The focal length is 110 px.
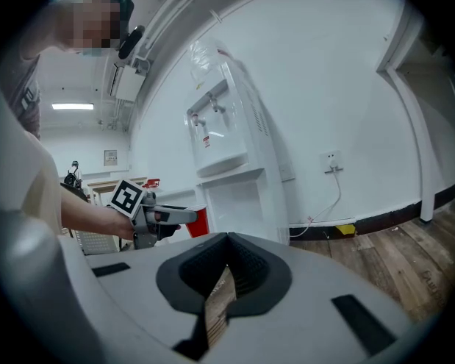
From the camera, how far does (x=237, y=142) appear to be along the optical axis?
1.152 ft

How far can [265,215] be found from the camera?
1.116 ft

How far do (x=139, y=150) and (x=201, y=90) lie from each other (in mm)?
2686

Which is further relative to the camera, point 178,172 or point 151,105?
point 151,105

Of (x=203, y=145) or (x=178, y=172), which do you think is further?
(x=178, y=172)

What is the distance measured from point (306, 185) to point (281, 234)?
0.857ft

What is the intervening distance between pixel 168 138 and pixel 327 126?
144.9 centimetres

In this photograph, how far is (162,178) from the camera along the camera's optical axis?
137.6cm

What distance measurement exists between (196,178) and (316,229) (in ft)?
1.990

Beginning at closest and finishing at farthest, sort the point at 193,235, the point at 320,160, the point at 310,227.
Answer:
the point at 193,235
the point at 320,160
the point at 310,227

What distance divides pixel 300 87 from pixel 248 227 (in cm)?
77.8

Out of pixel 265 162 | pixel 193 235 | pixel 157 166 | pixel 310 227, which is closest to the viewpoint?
pixel 193 235

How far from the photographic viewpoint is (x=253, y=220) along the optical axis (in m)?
0.547

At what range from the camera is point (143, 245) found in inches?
7.45

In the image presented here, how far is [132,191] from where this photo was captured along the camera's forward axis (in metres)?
0.180

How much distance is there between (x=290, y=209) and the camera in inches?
20.02

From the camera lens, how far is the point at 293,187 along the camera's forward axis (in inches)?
19.24

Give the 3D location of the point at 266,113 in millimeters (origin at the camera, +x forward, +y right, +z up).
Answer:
(515, 208, 365)

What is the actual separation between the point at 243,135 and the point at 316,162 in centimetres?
36.9

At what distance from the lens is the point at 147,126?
1716 millimetres

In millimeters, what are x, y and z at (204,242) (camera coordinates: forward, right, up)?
(89, -20, -52)

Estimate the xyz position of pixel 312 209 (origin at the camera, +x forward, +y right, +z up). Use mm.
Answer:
(442, 403, -136)
